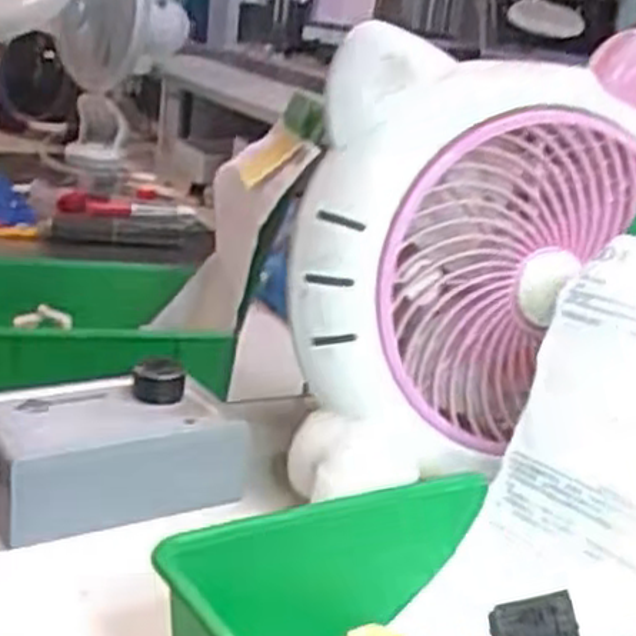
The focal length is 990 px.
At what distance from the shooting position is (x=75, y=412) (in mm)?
518

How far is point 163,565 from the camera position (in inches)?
13.80

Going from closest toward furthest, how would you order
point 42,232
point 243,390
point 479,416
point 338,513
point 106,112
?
point 338,513 < point 479,416 < point 243,390 < point 42,232 < point 106,112

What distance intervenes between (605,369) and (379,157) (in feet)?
0.532

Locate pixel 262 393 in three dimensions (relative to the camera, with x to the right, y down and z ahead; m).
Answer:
(-0.038, 0.052, 0.677)

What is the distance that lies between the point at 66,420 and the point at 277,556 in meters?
0.167

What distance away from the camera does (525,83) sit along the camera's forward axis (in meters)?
0.518

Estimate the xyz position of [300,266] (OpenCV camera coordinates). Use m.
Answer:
(-0.009, -0.026, 0.503)

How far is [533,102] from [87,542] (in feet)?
1.068

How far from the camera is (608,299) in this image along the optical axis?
43.2 cm

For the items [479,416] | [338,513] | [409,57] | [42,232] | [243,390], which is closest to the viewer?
[338,513]

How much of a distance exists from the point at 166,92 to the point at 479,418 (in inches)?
42.16

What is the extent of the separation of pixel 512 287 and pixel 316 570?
0.637 ft

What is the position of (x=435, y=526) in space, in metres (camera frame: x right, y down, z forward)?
(0.052, 0.092, 0.438)

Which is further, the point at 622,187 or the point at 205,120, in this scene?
the point at 205,120

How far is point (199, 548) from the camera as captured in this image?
37.4 cm

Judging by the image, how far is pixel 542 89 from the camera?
0.528 meters

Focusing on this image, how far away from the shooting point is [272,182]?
2.024ft

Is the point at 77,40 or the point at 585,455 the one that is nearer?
the point at 585,455

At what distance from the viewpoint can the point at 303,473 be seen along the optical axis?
516 millimetres

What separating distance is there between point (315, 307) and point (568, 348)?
13.2 cm

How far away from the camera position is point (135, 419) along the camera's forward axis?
1.702 ft
